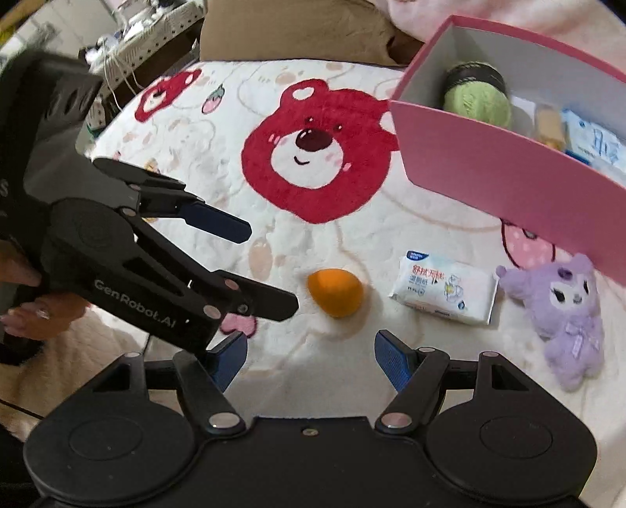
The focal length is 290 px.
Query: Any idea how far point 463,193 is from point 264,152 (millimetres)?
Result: 258 mm
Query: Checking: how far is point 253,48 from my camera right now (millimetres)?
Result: 470 mm
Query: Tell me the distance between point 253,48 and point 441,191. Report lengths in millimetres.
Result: 507 mm
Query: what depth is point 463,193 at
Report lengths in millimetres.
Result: 234 mm
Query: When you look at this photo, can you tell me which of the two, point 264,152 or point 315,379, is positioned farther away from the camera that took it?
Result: Point 264,152
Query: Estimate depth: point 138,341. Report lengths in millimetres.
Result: 312 mm
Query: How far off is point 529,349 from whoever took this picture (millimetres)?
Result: 183 mm
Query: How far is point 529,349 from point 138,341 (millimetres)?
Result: 411 mm
